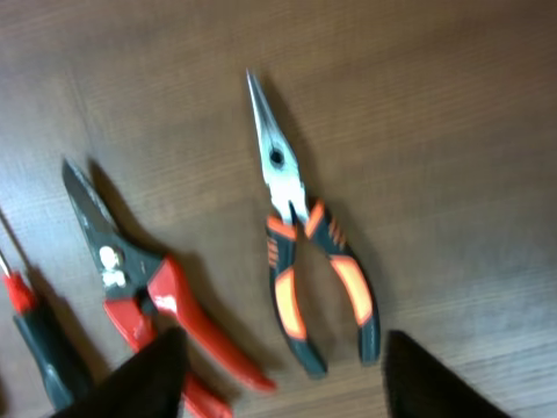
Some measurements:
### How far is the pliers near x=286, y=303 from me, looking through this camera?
About 19.9 cm from the camera.

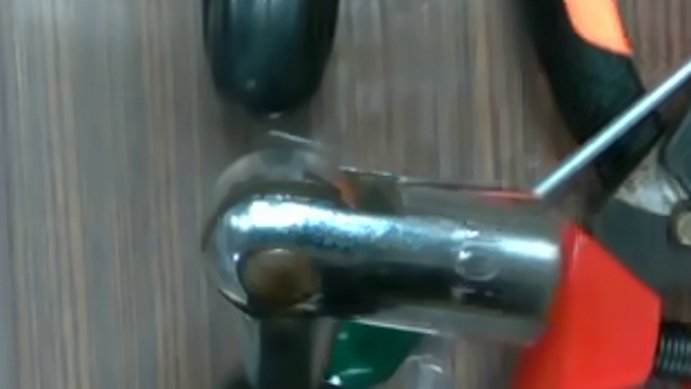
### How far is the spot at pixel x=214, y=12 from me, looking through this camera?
About 12.1 cm from the camera.

